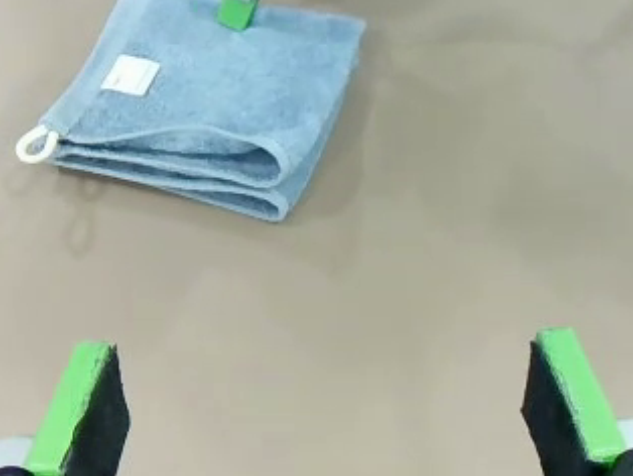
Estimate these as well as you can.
Could you tell me how far apart the spot at pixel column 89, row 406 and the spot at pixel column 380, row 35 really are?
A. 160.4 cm B. 44.8 cm C. 84.7 cm
B
What's the extra depth of the spot at pixel column 406, row 67 beyond the spot at pixel column 89, row 406?
A. 38.6 cm B. 152.3 cm C. 76.6 cm
A
Okay, the spot at pixel column 380, row 35 versus the spot at pixel column 168, row 309: which one's closer to the camera?
A. the spot at pixel column 380, row 35 B. the spot at pixel column 168, row 309
B
how far away is the spot at pixel column 168, row 309 from the spot at pixel column 406, row 67
A. 7.3 cm B. 23.9 cm C. 13.2 cm
B
Work out whether the spot at pixel column 11, row 434 or the spot at pixel column 490, row 234 is the more distant one.
A. the spot at pixel column 490, row 234 B. the spot at pixel column 11, row 434
A
